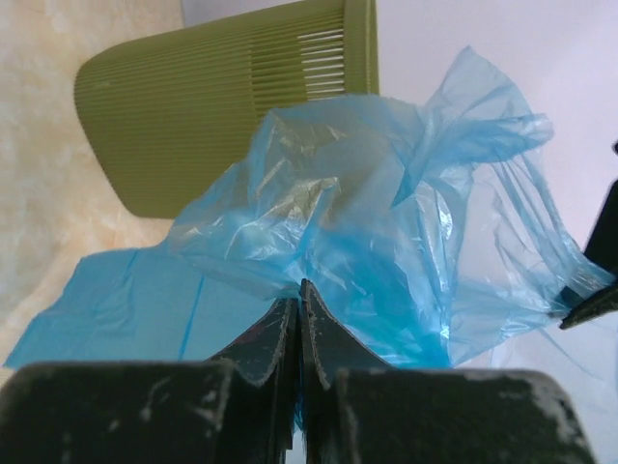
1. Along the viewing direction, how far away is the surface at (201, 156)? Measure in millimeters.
Its depth is about 381 mm.
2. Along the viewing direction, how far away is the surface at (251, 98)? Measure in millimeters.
Its depth is about 335 mm.
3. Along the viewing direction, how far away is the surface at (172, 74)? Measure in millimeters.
Its depth is about 353 mm.
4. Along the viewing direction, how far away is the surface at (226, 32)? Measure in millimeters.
Its depth is about 350 mm.
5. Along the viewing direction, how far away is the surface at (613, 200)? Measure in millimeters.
Its depth is about 142 mm.
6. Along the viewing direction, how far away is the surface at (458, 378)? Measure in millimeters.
Its depth is about 33 mm.
